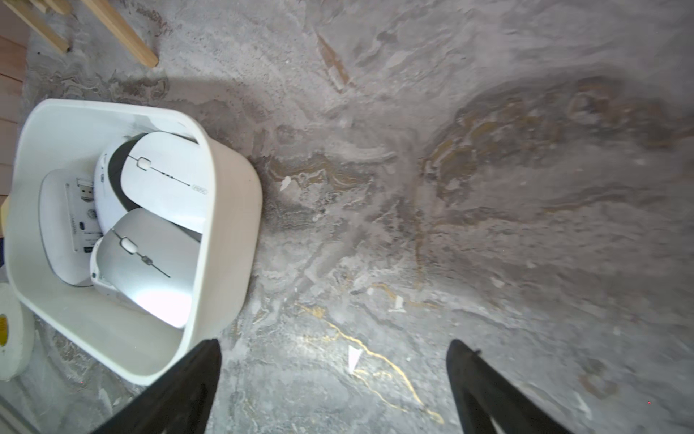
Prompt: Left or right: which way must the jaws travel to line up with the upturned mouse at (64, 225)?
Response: I'm going with left.

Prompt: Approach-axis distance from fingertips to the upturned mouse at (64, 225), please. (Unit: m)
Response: 0.123 m along the approach axis.

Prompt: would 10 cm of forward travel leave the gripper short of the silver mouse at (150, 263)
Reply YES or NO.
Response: NO.

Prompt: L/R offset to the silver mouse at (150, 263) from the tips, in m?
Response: Estimate: 0.132 m to the left.

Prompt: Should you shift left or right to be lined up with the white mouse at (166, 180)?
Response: Left, that's it.

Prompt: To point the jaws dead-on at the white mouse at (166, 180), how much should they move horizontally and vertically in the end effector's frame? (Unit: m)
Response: Move 0.125 m to the left and 0.029 m up.

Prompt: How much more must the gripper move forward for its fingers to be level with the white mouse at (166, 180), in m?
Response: Roughly 0.107 m ahead of the tips.

